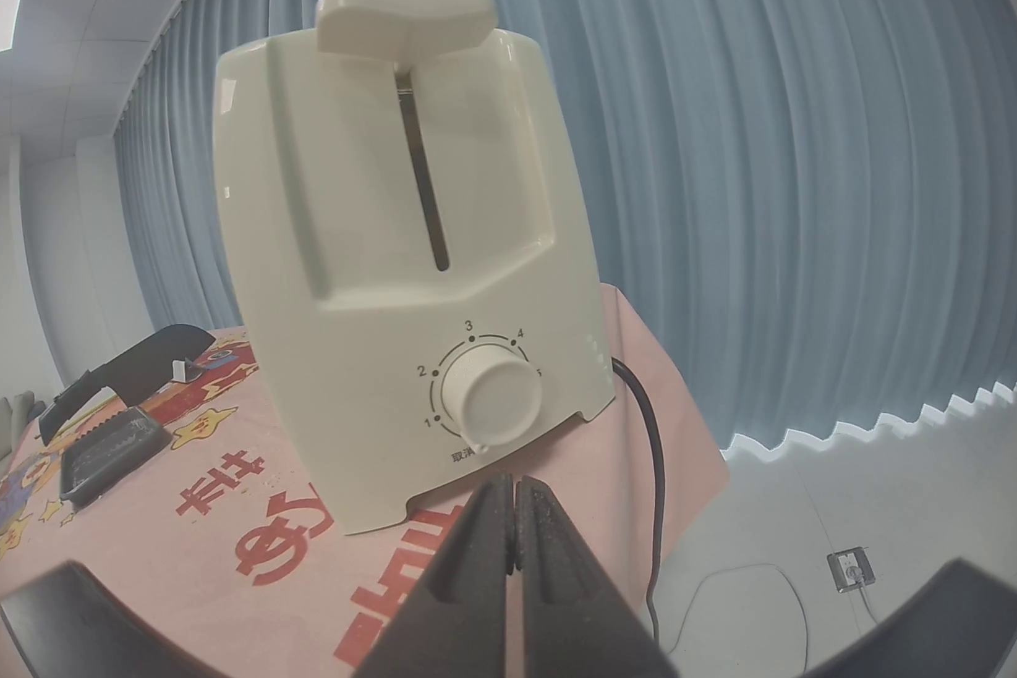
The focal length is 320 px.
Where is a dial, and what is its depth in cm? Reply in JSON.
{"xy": [490, 394], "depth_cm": 9.1}
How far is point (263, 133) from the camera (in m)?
0.063
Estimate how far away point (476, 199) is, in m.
0.098
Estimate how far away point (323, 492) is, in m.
0.088
